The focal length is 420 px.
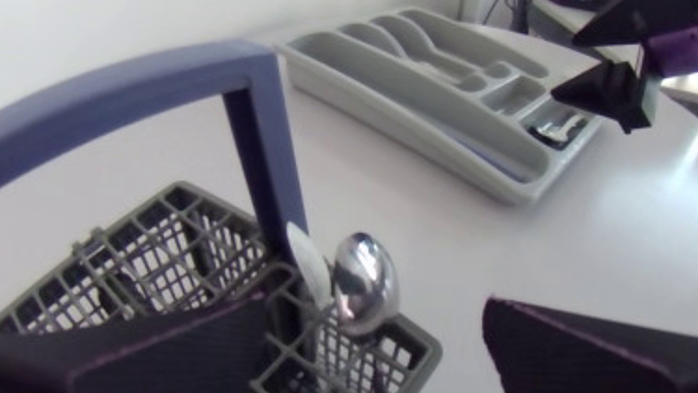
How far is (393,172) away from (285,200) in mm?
274

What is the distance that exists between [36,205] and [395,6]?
0.933 metres

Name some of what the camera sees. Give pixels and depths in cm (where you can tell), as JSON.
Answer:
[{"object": "basket", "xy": [103, 271]}, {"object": "spoon", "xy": [363, 282], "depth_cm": 12.6}]

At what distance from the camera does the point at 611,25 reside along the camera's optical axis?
0.303 metres

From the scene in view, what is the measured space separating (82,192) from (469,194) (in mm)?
382

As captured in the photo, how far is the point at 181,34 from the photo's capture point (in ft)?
1.926

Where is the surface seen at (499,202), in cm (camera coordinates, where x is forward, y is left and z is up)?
(37.5, -14.0, -0.5)

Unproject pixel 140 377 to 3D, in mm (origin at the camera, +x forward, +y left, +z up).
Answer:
(52, 31, -26)

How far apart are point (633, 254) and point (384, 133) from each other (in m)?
0.284

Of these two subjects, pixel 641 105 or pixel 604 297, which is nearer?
pixel 641 105

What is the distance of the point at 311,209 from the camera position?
1.182ft

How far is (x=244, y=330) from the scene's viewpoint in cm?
9.1

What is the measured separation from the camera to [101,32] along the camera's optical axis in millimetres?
474

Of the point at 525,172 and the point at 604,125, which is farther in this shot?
the point at 604,125

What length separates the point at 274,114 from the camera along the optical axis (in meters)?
0.116

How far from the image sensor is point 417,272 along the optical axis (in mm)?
312

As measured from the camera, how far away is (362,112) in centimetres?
45.2

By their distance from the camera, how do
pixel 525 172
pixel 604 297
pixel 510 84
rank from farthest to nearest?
pixel 510 84 → pixel 525 172 → pixel 604 297
